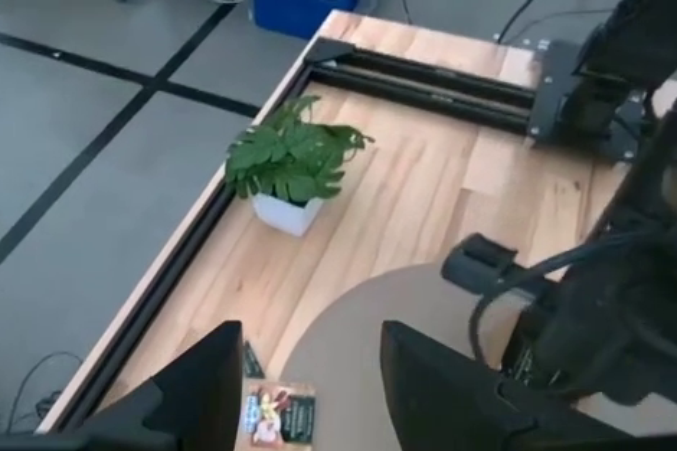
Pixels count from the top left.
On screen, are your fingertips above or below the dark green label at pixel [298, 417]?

above

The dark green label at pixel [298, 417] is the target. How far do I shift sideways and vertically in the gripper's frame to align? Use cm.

right: 1.4cm / down: 22.2cm

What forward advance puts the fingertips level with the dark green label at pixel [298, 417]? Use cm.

25.6cm

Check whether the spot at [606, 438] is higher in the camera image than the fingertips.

no

